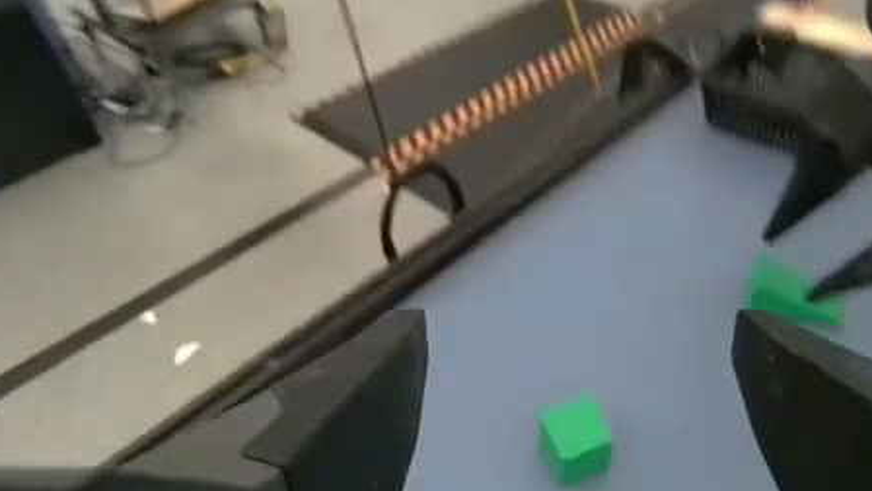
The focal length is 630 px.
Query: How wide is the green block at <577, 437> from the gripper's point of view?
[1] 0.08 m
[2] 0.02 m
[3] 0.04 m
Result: [3]
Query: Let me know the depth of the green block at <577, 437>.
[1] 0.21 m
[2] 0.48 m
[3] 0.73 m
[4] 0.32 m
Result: [4]
